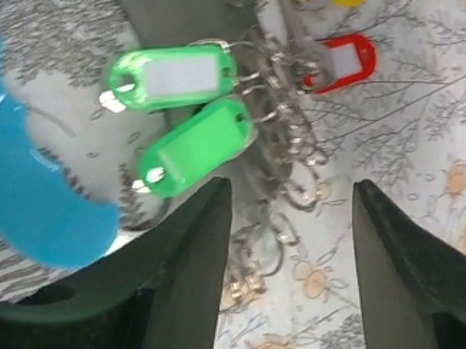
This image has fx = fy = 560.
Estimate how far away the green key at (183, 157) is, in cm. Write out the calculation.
True size ≈ 5.1 cm
Edge pixels: (139, 189), (248, 111)
Apparent size = √((248 - 139)² + (189 - 111)²) = 134 px
Distance from the camera = focal length × true size / apparent size = 560 × 5.1 / 134 = 21.3 cm
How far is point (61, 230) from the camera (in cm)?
18.7
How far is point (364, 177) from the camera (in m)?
0.269
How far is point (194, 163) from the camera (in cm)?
21.0
